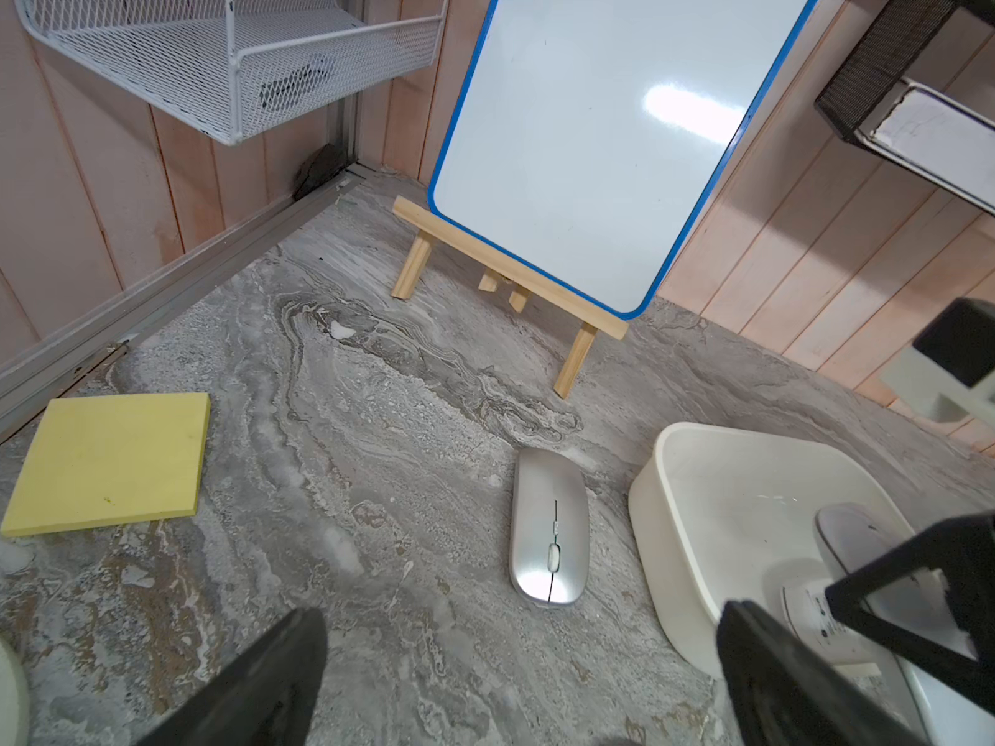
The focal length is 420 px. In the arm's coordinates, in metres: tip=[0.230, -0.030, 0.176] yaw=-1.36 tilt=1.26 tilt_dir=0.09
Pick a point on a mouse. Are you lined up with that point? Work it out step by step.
Mouse: at (551, 519)
Spot straight below the gripper: (411, 726)
Error right in the picture ≈ 0.071 m
Error up in the picture ≈ 0.103 m
Picture right, in the arm's axes = (cos(yaw), sin(yaw)) = (cos(-1.36), sin(-1.36)) = (0.209, -0.978)
Picture up, in the arm's axes = (-sin(yaw), cos(yaw)) = (0.978, 0.209)
Move = error right × picture right + error up × picture up = 0.071 × (0.209, -0.978) + 0.103 × (0.978, 0.209) = (0.116, -0.048) m
New position = tip + move = (0.230, -0.030) + (0.116, -0.048) = (0.346, -0.078) m
Length of the move = √(0.116² + (-0.048)²) = 0.126 m
Lined up (within 0.02 m)? 0.126 ≥ 0.02, so no
